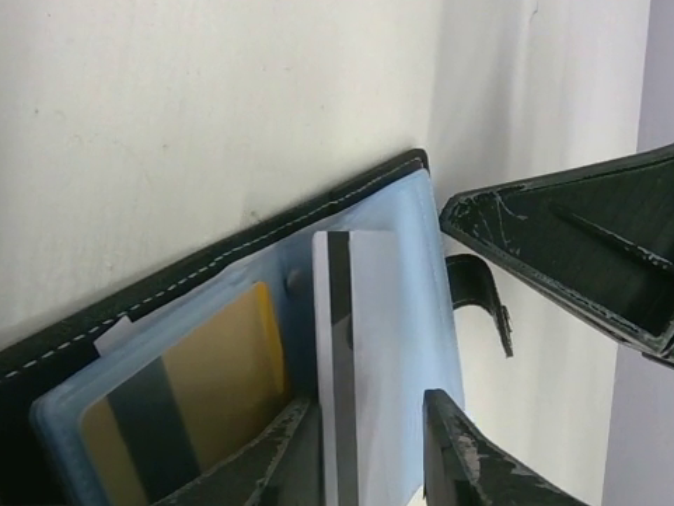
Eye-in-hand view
### If the tan-orange card at (210,390) were shoved to the right across the picture, would it head toward the edge or the middle?
[1] the edge
[2] the middle
2

### Which is horizontally closer to the left edge of the image, the grey card at (372,397) or the tan-orange card at (210,390)?
[1] the grey card
[2] the tan-orange card
2

